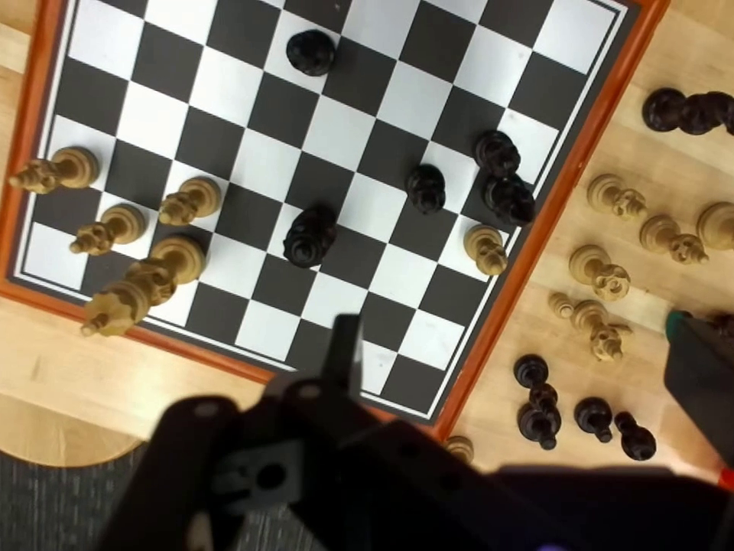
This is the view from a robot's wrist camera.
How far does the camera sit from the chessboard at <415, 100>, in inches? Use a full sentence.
The camera sees the chessboard at <415, 100> at a depth of 14.8 inches.
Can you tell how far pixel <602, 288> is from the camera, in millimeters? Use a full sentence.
The range from the camera to pixel <602, 288> is 373 millimeters.
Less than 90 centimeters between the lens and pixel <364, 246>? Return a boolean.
True
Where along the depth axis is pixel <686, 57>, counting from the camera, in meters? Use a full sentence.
From the viewpoint of this photo, pixel <686, 57> is 0.369 meters away.
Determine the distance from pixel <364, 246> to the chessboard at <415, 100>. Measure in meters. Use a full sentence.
The straight-line distance between pixel <364, 246> and the chessboard at <415, 100> is 0.108 meters.
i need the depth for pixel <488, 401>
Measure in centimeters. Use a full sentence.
From the lens, pixel <488, 401> is about 46.6 centimeters away.
